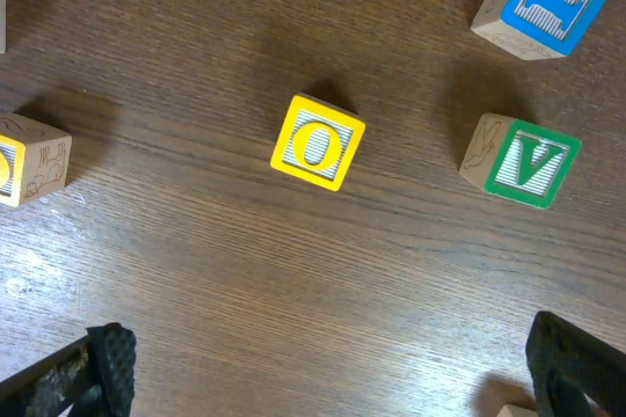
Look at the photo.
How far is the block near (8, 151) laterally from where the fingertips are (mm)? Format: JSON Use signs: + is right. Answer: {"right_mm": -127}
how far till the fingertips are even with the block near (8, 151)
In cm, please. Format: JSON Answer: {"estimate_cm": 7.7}
